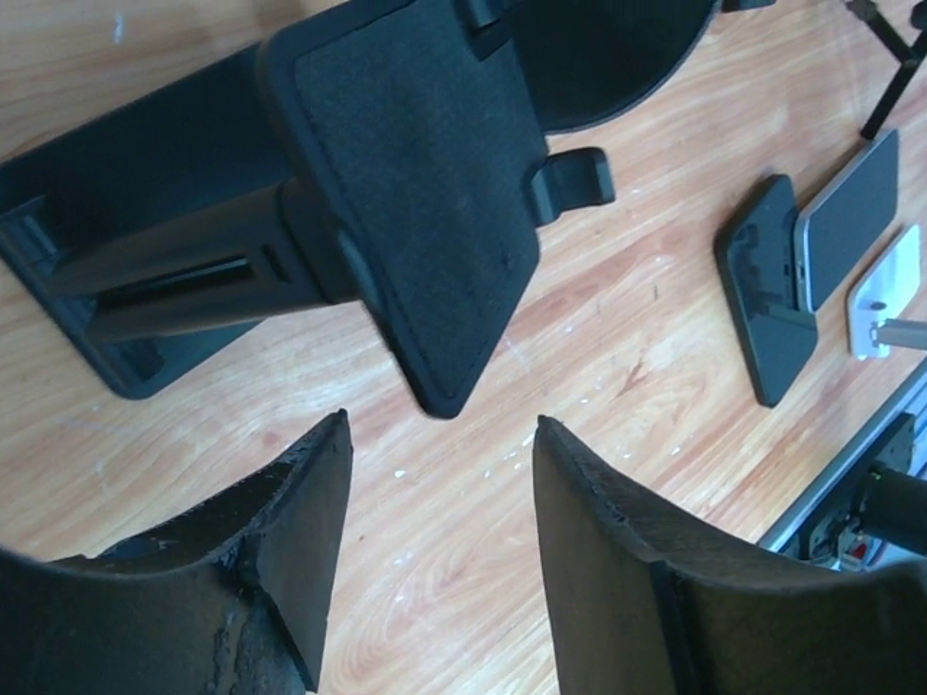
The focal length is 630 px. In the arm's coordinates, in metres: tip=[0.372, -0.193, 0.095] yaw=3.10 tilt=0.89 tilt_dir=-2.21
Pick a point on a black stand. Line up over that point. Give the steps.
Black stand: pixel (173, 246)
Spot straight below the gripper: (302, 362)
Offset right in the image ≈ -0.055 m
Offset up in the image ≈ 0.042 m
Image right, in the arm's axes = (cos(yaw), sin(yaw)) = (cos(3.10), sin(3.10)) = (-0.999, 0.042)
Image up, in the arm's axes = (-sin(yaw), cos(yaw)) = (-0.042, -0.999)
Move = offset right × image right + offset up × image up = -0.055 × (-0.999, 0.042) + 0.042 × (-0.042, -0.999) = (0.053, -0.044) m
New position = tip + move = (0.372, -0.193) + (0.053, -0.044) = (0.425, -0.237) m
Length of the move = √(0.053² + (-0.044)²) = 0.069 m
Lined up already (within 0.02 m)? 0.069 ≥ 0.02, so no
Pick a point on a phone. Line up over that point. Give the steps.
Phone: pixel (848, 216)
Spot straight below the gripper: (302, 362)
Offset right in the image ≈ 0.372 m
Offset up in the image ≈ 0.060 m
Image right, in the arm's axes = (cos(yaw), sin(yaw)) = (cos(3.10), sin(3.10)) = (-0.999, 0.042)
Image up, in the arm's axes = (-sin(yaw), cos(yaw)) = (-0.042, -0.999)
Move = offset right × image right + offset up × image up = 0.372 × (-0.999, 0.042) + 0.060 × (-0.042, -0.999) = (-0.374, -0.044) m
New position = tip + move = (0.372, -0.193) + (-0.374, -0.044) = (-0.002, -0.237) m
Length of the move = √((-0.374)² + (-0.044)²) = 0.377 m
Lined up already (within 0.02 m)? 0.377 ≥ 0.02, so no
